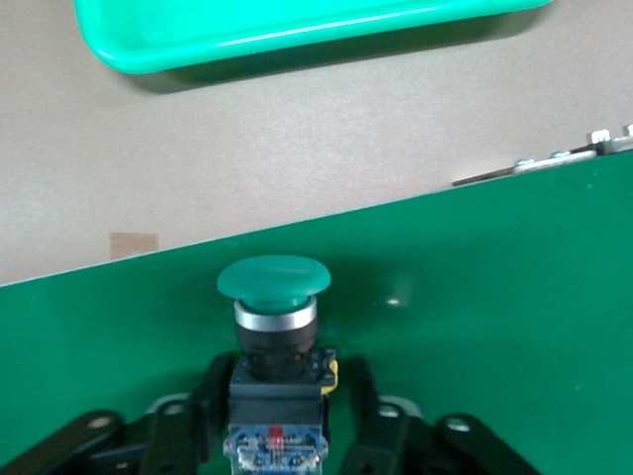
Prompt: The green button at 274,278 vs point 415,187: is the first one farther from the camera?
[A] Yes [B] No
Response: B

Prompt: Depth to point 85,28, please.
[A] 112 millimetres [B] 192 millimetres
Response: B

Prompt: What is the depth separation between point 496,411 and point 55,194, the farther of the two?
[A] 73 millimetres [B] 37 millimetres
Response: A

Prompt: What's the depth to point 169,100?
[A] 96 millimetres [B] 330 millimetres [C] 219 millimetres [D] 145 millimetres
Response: C

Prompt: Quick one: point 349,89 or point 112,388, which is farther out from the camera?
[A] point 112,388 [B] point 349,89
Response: B

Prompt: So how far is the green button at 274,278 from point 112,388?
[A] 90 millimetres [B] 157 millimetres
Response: A

